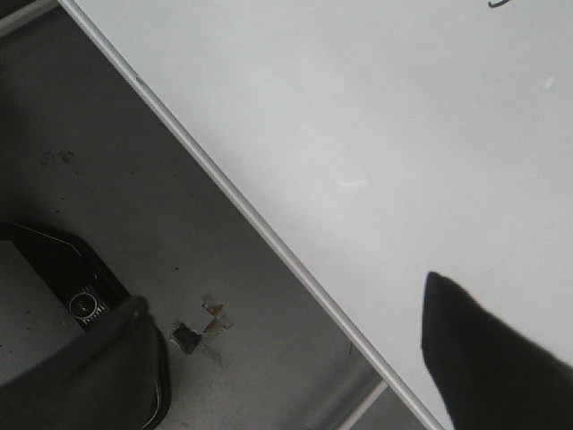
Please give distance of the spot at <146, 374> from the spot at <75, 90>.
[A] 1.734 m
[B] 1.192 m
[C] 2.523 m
[B]
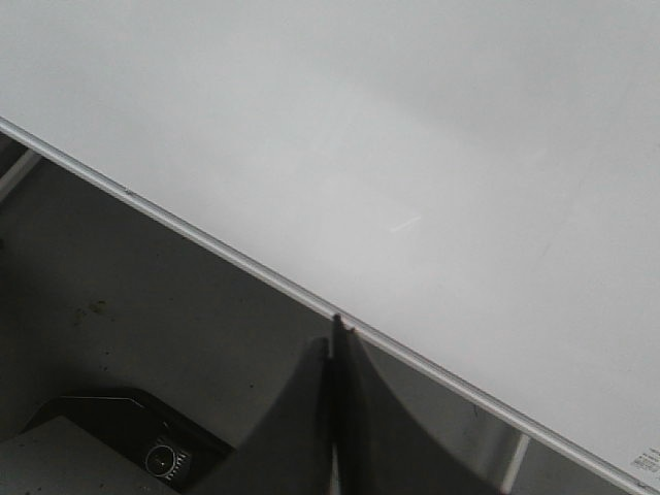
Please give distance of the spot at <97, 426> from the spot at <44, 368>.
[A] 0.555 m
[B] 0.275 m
[B]
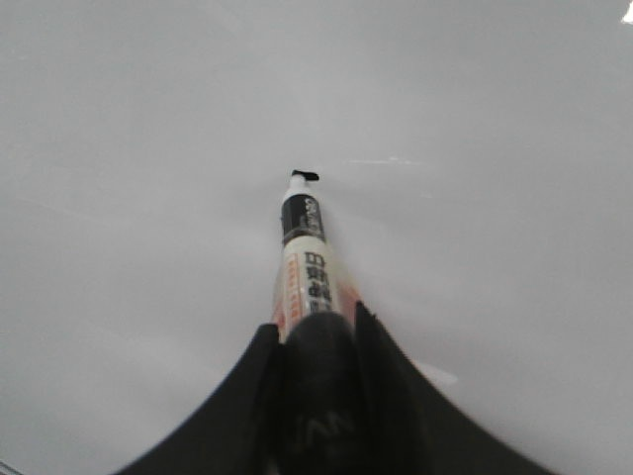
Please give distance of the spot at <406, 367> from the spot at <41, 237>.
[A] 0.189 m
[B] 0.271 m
[B]
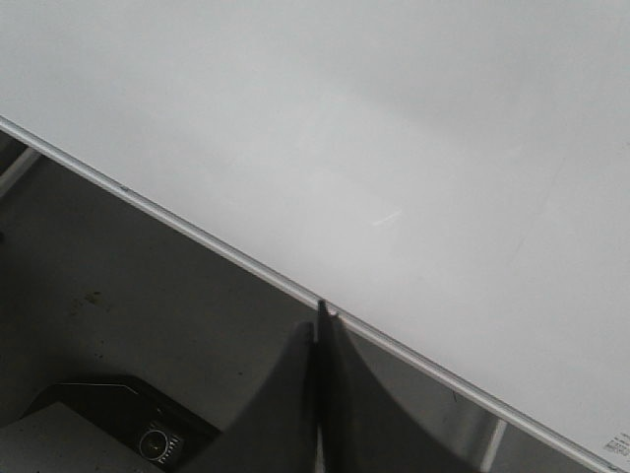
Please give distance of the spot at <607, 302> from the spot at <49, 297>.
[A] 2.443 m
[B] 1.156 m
[B]
